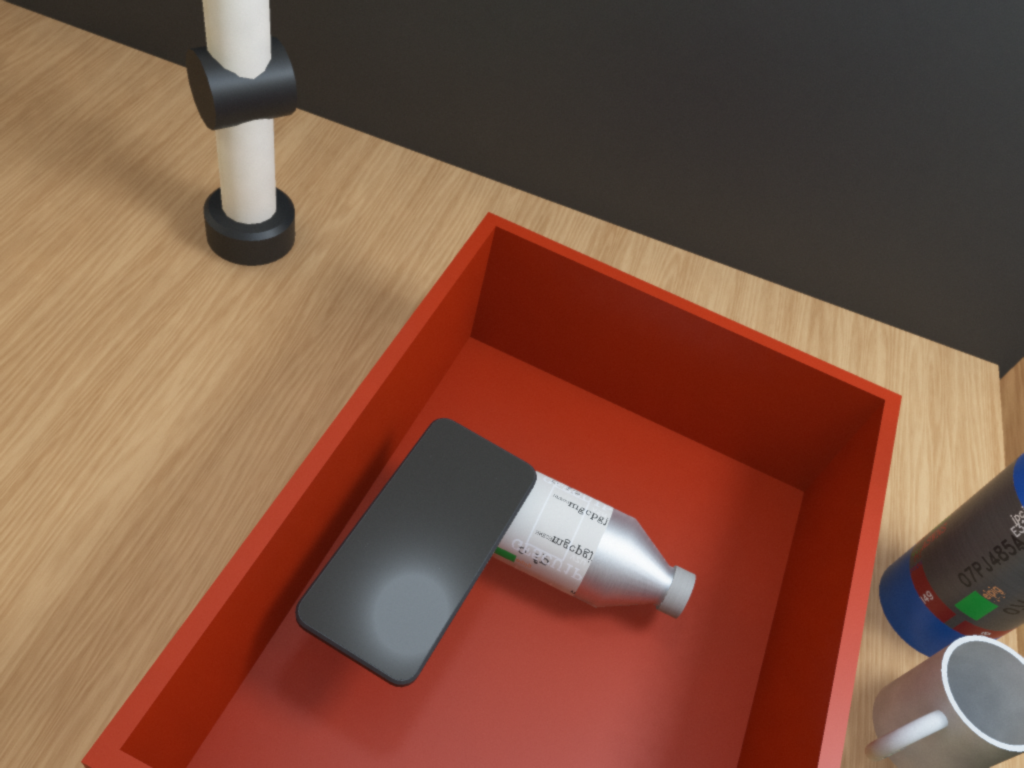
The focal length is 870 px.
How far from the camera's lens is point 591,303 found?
60.5 centimetres

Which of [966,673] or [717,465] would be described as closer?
[966,673]

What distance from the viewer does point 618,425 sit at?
2.153ft

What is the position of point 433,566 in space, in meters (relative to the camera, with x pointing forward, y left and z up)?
(0.487, 0.044, -0.102)

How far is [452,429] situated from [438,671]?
0.475 feet

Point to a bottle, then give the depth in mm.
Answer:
(591,551), 521 mm

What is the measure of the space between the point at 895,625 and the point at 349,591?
1.231 feet

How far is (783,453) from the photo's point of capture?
63.2 cm

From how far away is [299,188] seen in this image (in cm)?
75.2

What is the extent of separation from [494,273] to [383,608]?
25.9 cm

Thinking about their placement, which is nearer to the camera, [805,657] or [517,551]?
[805,657]

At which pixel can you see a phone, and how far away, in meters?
(416, 552), 0.489 meters

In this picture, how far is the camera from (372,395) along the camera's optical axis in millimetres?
486

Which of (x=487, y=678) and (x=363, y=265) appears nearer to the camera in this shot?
(x=487, y=678)

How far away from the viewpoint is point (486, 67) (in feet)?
2.38

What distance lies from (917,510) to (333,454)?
1.498 feet

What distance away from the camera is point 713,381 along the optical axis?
2.001ft

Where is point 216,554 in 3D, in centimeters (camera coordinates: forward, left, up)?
(53.9, 18.3, -10.6)

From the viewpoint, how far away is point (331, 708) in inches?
19.42
